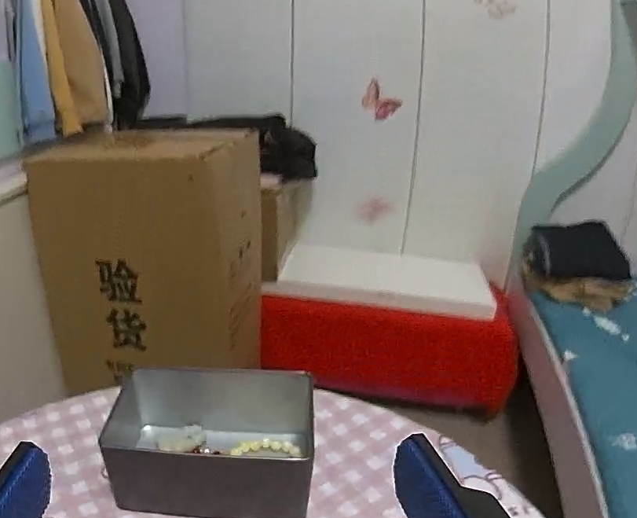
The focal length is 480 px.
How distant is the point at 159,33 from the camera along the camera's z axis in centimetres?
138.3

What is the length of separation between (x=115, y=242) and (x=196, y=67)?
0.816 m

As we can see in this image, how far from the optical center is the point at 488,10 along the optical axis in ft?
4.296

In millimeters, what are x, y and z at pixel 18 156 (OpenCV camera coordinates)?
(-722, -280, 1020)

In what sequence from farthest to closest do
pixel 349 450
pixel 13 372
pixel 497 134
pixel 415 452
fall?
pixel 497 134, pixel 13 372, pixel 349 450, pixel 415 452

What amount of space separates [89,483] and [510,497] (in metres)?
0.340

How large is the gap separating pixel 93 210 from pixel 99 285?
0.180 m

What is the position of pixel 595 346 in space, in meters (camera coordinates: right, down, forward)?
(0.735, 0.194, 1.107)

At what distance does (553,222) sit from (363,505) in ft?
4.720

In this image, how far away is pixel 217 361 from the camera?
3.386 feet

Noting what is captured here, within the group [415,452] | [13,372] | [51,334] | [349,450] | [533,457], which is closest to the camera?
[415,452]

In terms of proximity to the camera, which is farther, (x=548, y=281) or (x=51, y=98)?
(x=548, y=281)

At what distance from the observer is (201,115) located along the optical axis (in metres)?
1.551

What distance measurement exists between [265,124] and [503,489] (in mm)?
1097

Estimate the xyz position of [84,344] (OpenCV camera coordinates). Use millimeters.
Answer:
(-564, 202, 1067)

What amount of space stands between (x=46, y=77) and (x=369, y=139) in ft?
3.167

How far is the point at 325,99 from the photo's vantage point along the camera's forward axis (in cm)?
149.2

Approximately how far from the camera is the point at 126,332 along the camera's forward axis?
1.029 m

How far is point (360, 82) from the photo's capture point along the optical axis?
1457mm

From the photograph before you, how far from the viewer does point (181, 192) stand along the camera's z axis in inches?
34.26

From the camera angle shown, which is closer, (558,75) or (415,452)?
(415,452)

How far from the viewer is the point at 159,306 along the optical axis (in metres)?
0.989

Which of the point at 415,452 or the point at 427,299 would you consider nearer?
the point at 415,452
